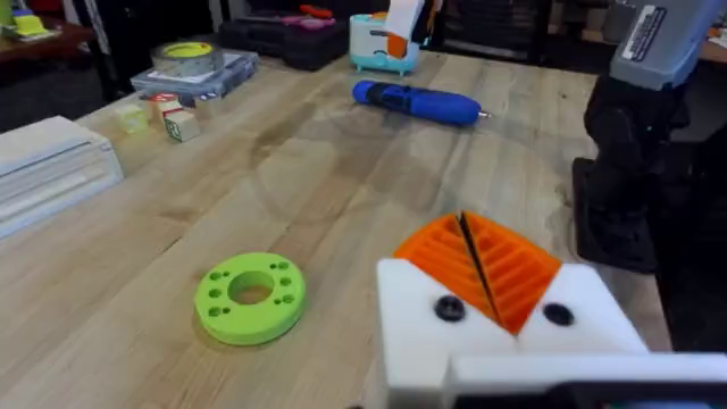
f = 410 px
Question: Say whether the spot at pixel 687,46 is located less than 7 inches from the camera that shot this.
Answer: No.

Question: So how far away from us is the spot at pixel 635,252 in this picture, in inches?
Answer: 16.1 inches.

Question: How far do you reckon the spot at pixel 65,373 is from the spot at pixel 191,259, in inches?
Answer: 5.1 inches.

Question: how far between the spot at pixel 517,156 and the spot at pixel 635,252
Use inches.
Answer: 8.1 inches.

Question: Tell me the distance between the camera and the spot at pixel 144,157. Use inches.
Answer: 21.2 inches.

Question: Depth of the spot at pixel 517,156 from the viewer, in inches?
Answer: 22.5 inches.

